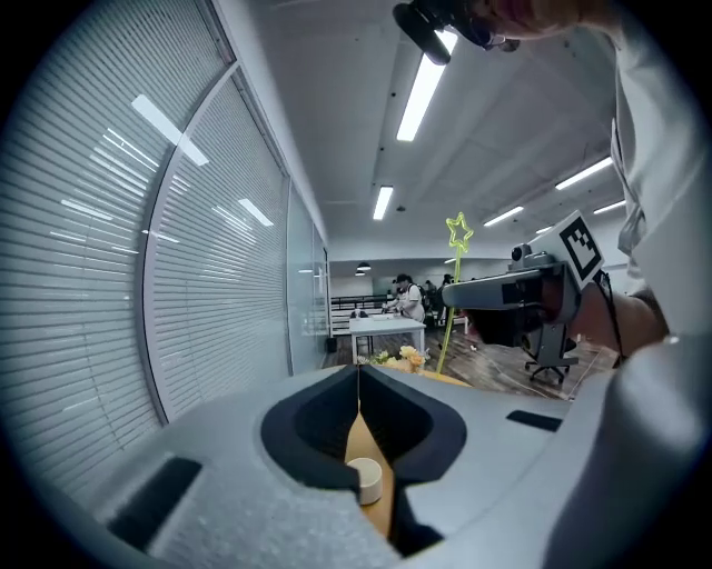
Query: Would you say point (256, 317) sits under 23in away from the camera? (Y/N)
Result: N
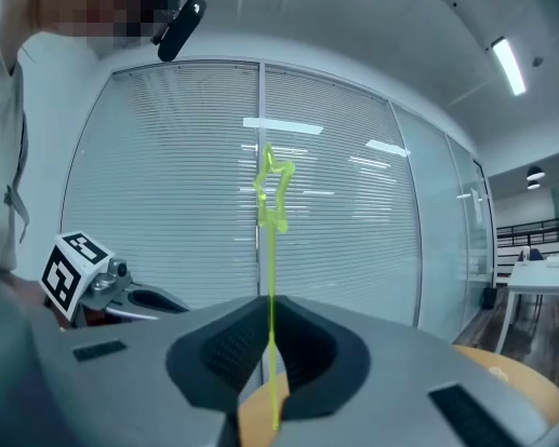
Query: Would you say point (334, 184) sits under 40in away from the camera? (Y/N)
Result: Y
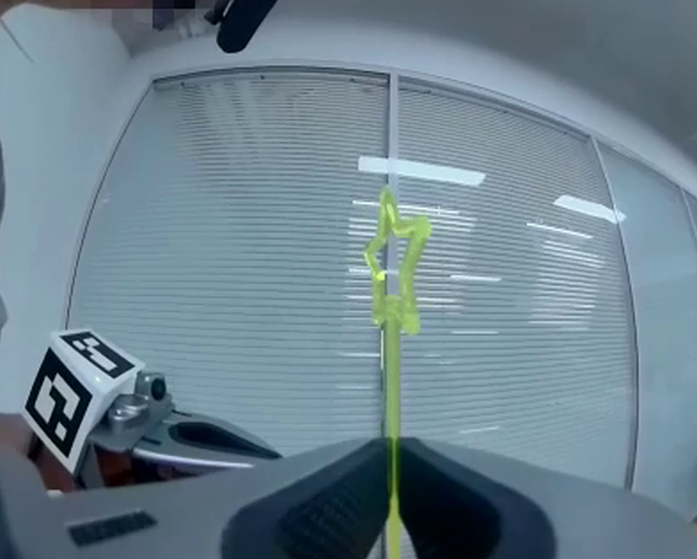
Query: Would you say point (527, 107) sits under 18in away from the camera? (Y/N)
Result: N
